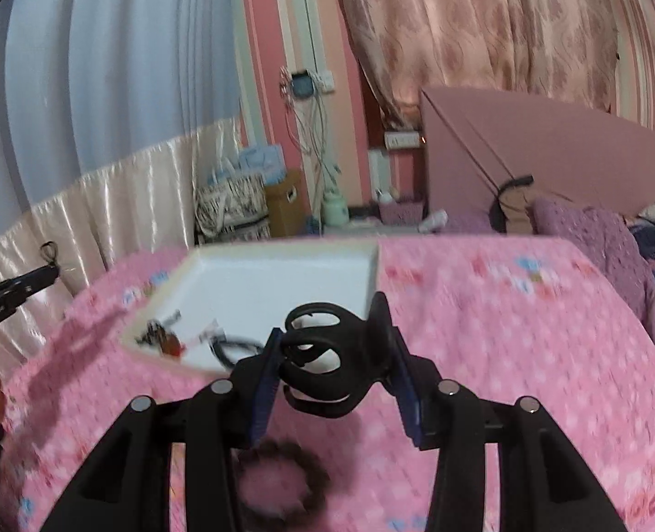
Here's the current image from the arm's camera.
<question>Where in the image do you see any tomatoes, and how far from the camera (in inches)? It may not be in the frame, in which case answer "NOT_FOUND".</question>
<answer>NOT_FOUND</answer>
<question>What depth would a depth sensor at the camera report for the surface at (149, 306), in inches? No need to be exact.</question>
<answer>14 in</answer>
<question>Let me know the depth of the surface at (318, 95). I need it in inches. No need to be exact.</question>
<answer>40 in</answer>
